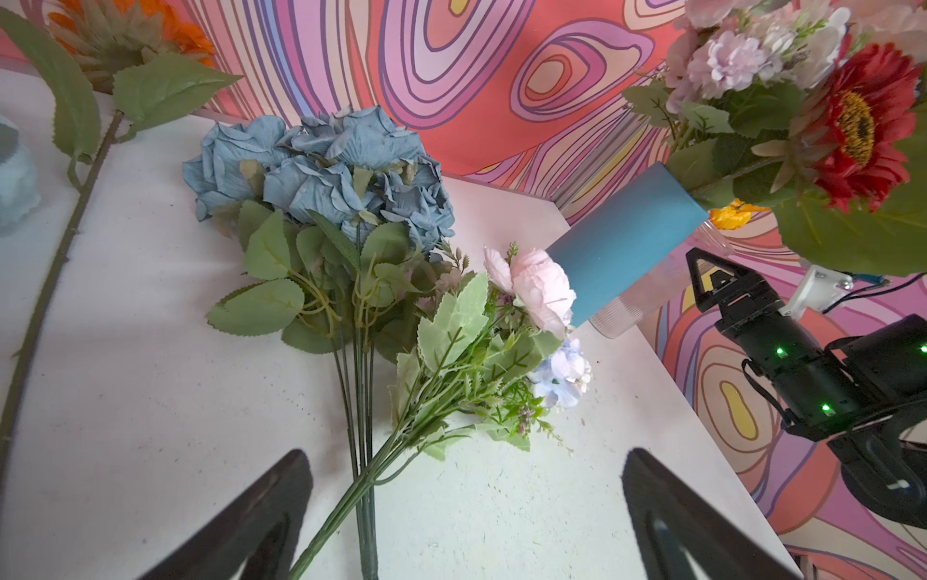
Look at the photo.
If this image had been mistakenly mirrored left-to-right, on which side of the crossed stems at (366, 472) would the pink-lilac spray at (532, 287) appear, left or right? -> left
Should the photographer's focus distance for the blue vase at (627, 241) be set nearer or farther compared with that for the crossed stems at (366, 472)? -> farther
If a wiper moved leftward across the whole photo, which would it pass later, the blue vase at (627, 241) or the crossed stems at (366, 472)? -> the crossed stems
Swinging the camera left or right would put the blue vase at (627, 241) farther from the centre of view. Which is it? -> left
